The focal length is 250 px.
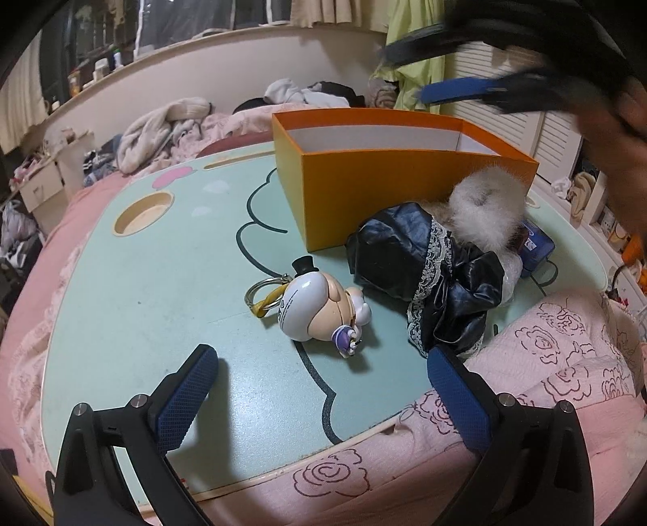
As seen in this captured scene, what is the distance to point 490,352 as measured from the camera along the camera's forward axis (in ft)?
0.308

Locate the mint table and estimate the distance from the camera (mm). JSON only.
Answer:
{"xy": [142, 283], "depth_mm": 145}

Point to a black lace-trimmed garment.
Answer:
(404, 251)

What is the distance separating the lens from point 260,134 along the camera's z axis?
371mm

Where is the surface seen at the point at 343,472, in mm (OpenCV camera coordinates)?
(8, 73, 71)

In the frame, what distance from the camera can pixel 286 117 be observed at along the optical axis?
0.201m

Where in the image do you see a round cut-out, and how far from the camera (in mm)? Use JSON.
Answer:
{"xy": [142, 211], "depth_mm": 229}

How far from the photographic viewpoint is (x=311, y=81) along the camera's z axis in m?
1.060

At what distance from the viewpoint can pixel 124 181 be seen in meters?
0.753

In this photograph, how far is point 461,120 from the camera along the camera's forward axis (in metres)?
0.235

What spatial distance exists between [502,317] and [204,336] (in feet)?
0.571

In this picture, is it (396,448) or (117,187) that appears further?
(117,187)

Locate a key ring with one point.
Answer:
[311,308]

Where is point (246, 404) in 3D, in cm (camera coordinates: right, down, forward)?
(-3.4, 5.8, 9.7)

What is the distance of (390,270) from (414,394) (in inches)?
2.34

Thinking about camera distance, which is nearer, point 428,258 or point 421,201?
point 428,258

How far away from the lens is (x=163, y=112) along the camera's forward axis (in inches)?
30.87

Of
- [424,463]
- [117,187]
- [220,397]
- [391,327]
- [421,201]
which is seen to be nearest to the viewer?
[424,463]

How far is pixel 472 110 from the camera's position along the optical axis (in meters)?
0.723

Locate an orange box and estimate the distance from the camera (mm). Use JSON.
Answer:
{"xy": [364, 194], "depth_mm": 143}

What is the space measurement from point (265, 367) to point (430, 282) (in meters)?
0.086

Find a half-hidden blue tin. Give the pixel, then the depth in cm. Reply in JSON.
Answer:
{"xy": [536, 243], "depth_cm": 14.4}

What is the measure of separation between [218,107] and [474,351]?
143.3 cm
